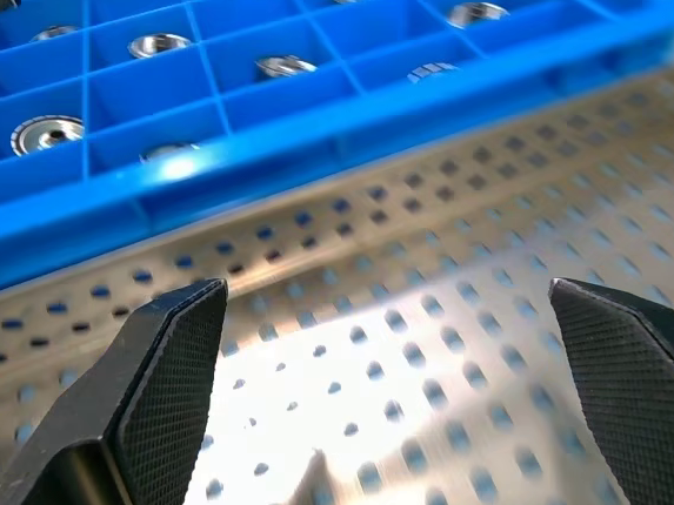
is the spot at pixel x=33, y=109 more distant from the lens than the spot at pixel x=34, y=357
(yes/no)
yes
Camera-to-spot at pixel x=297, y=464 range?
approximately 14.4 cm
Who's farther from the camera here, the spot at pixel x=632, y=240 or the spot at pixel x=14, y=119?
the spot at pixel x=14, y=119
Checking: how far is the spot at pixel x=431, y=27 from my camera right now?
approximately 24.8 cm
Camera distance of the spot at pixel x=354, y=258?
approximately 19.0 cm
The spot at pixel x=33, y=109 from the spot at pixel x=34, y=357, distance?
approximately 13.5 cm
